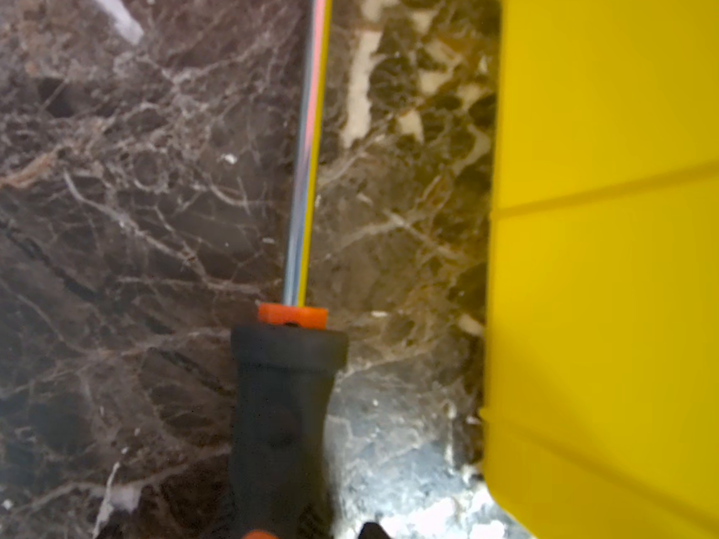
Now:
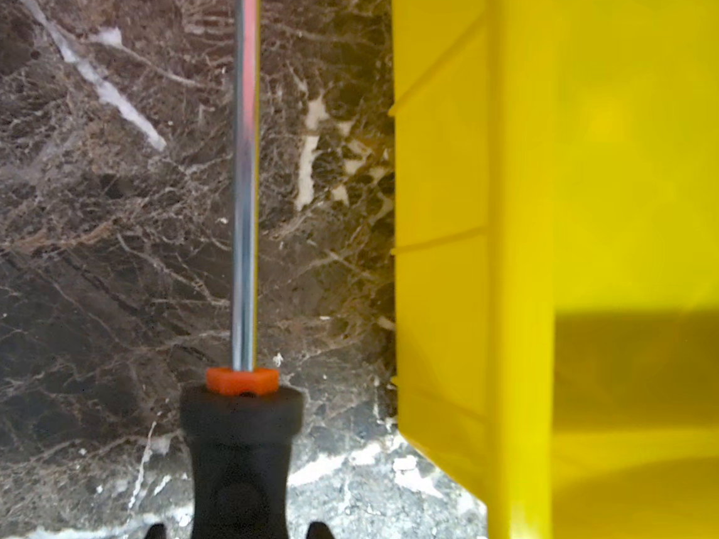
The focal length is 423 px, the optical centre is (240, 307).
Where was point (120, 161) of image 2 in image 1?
[70, 57]
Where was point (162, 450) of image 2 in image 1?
[128, 505]
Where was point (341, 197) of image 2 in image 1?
[413, 129]
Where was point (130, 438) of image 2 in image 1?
[79, 487]
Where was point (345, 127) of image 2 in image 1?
[423, 20]
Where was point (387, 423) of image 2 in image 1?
[464, 474]
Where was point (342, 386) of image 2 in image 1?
[401, 416]
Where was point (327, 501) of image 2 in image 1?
out of view
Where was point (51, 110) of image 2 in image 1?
out of view
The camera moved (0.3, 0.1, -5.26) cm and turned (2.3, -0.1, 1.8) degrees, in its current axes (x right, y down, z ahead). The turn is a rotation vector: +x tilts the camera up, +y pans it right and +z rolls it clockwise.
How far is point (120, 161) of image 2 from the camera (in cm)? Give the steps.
Same point in image 1: (70, 57)
Lens distortion: small, but non-square pixels can throw off triangulation
Estimated depth: about 15.0 cm
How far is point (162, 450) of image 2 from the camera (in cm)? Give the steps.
Same point in image 1: (128, 505)
Lens distortion: small, but non-square pixels can throw off triangulation
Estimated depth: about 15.1 cm
